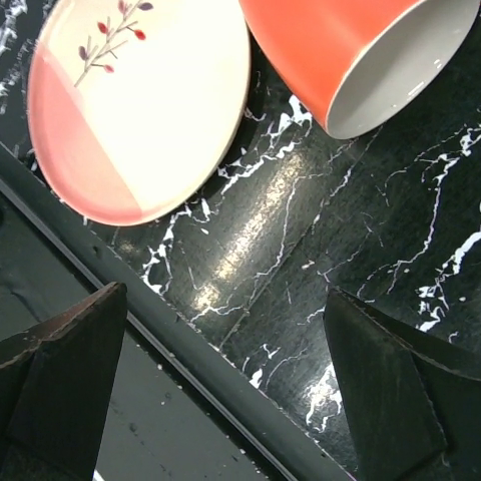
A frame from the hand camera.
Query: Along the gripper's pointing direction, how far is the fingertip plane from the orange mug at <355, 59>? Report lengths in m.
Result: 0.078 m
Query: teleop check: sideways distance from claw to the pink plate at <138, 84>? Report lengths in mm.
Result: left by 64 mm
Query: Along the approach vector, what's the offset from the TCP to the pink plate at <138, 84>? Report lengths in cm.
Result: 20.3 cm
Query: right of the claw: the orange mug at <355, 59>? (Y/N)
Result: Y
